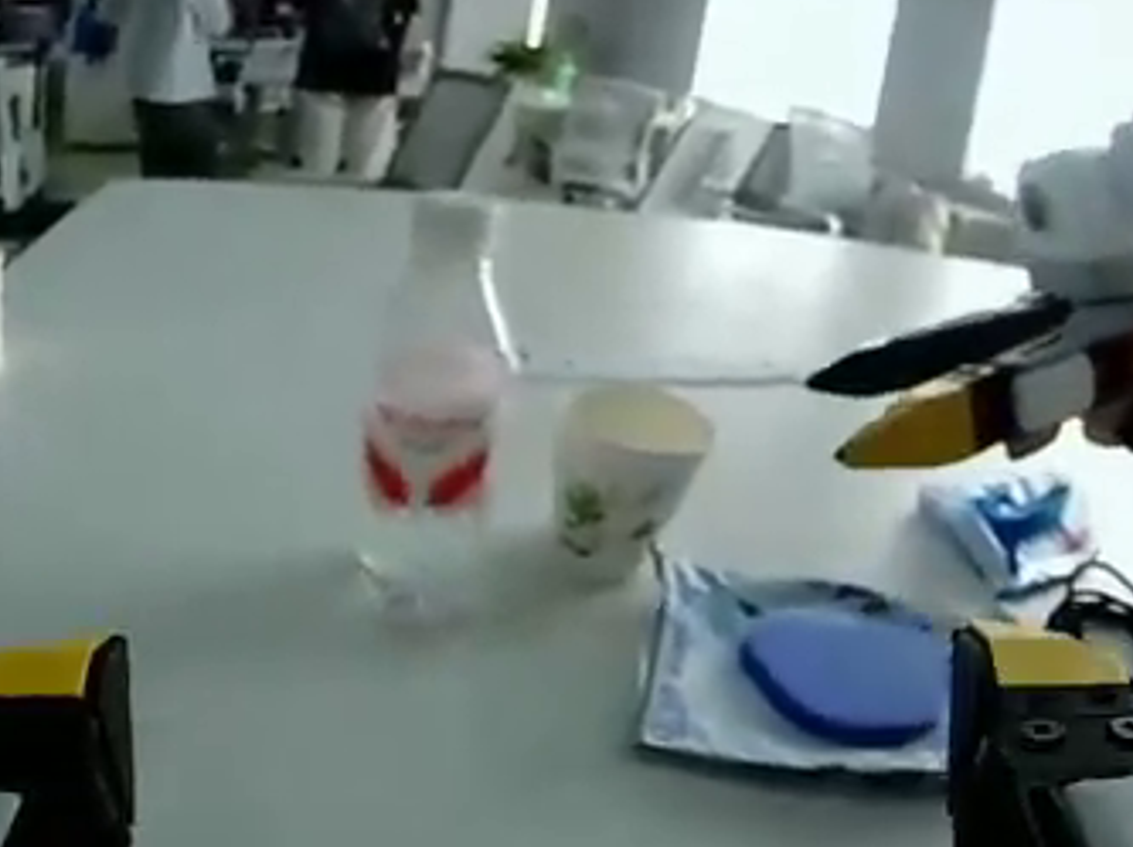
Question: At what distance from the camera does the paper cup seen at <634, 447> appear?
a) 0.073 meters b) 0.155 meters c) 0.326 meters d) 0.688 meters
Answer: c) 0.326 meters

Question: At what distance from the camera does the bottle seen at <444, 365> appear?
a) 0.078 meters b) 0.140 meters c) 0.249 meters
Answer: c) 0.249 meters

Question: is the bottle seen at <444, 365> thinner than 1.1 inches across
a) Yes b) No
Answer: b) No

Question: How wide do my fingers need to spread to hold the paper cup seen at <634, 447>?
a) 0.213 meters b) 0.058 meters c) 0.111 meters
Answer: b) 0.058 meters

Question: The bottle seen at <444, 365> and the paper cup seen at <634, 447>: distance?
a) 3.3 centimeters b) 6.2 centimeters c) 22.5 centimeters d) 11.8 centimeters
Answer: d) 11.8 centimeters

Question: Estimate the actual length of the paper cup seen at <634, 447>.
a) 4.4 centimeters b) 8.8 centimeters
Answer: b) 8.8 centimeters

